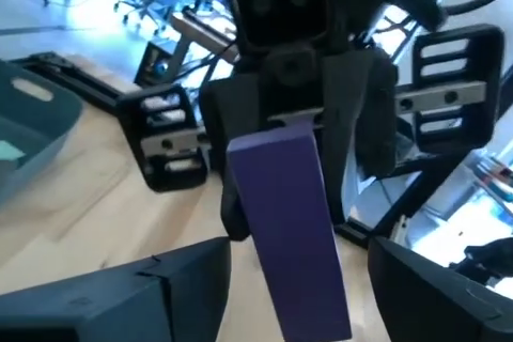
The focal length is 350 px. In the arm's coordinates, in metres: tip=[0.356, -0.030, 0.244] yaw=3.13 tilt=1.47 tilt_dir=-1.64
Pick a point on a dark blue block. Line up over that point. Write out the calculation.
Dark blue block: at (273, 158)
Going straight down, the gripper lands at: (300, 254)
Offset right in the picture ≈ -0.024 m
Offset up in the picture ≈ 0.002 m
Picture right, in the arm's axes = (cos(yaw), sin(yaw)) = (cos(3.13), sin(3.13)) = (-1.000, 0.012)
Picture up, in the arm's axes = (-sin(yaw), cos(yaw)) = (-0.012, -1.000)
Move = offset right · picture right + offset up · picture up = -0.024 · (-1.000, 0.012) + 0.002 · (-0.012, -1.000) = (0.024, -0.002) m
Goal = tip + move = (0.356, -0.030) + (0.024, -0.002) = (0.380, -0.032) m
Length of the move = √(0.024² + (-0.002)²) = 0.024 m
Already lined up (within 0.02 m)? 0.024 ≥ 0.02, so no
